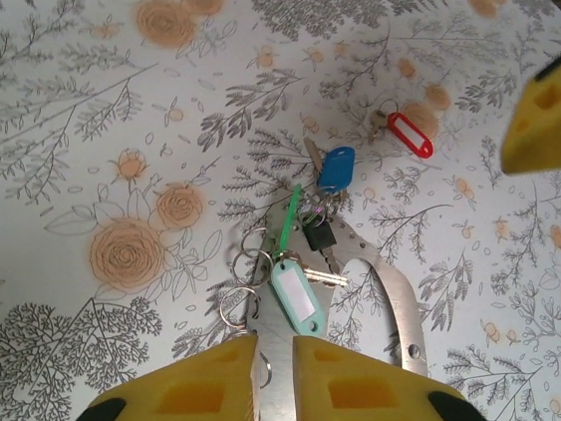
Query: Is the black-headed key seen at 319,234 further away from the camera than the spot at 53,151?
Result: yep
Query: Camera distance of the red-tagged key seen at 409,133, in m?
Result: 0.324 m
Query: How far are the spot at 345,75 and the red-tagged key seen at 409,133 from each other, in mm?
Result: 72 mm
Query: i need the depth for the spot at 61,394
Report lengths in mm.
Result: 181 mm
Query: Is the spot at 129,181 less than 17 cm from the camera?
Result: nope
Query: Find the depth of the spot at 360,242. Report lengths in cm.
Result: 27.1 cm
